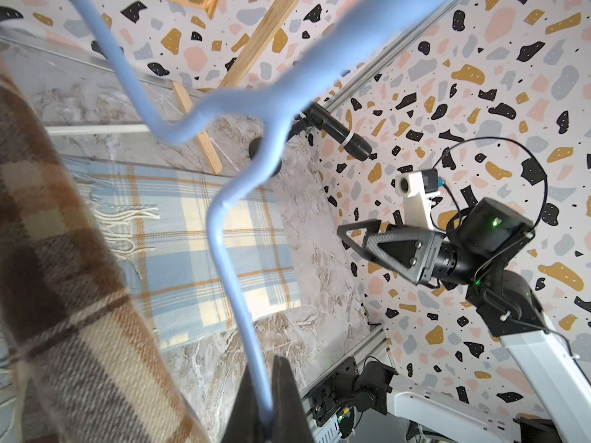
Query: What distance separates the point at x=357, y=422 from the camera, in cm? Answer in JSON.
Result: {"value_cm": 61.6}
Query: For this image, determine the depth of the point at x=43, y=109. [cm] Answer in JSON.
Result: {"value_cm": 36.2}
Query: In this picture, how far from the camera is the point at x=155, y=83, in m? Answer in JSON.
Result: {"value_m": 0.531}
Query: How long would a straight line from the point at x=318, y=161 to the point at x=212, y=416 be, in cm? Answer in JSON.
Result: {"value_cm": 80.5}
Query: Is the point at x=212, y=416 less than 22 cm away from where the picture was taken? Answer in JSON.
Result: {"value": false}
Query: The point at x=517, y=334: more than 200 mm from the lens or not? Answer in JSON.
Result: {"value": true}
